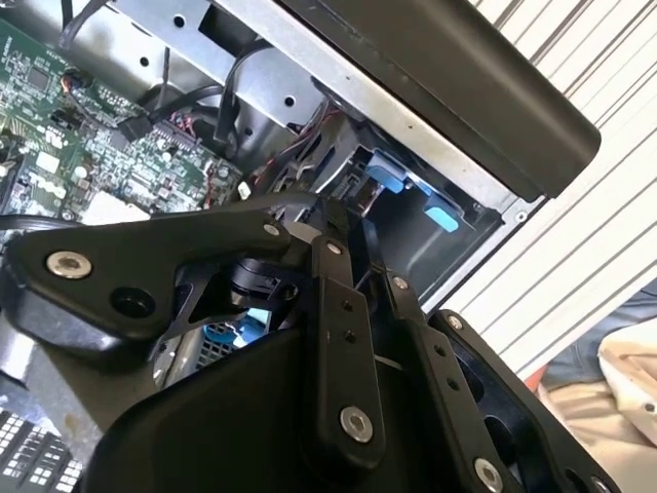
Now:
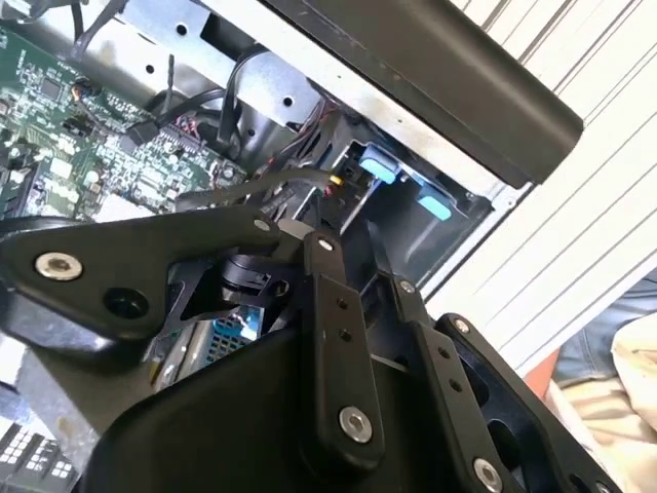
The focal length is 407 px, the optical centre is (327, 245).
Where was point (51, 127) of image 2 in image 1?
[38, 119]
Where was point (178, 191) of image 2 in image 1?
[170, 190]
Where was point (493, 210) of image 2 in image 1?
[503, 223]
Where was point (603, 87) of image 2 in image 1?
[610, 95]
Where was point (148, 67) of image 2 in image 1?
[142, 59]
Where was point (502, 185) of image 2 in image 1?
[514, 198]
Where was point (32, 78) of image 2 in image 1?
[18, 67]
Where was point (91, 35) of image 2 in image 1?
[81, 22]
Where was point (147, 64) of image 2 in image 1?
[141, 56]
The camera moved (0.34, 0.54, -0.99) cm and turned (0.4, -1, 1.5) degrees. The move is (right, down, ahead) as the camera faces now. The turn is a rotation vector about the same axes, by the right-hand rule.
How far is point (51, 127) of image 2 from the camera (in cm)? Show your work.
Match in image 1: (38, 119)
Lens distortion: small
Without the rotation = (38, 119) rotated by (-0.4, 1, -1.5) degrees = (46, 131)
Disparity in x = 46 - 51 = -5 px, too small to triangulate
Depth: about 29.3 cm
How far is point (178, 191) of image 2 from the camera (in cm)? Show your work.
Match in image 1: (170, 190)
Lens distortion: small
Without the rotation = (170, 190) rotated by (-0.4, 1, -1.5) degrees = (177, 197)
Disparity in y = 197 - 191 = 6 px, too small to triangulate
Depth: about 32.0 cm
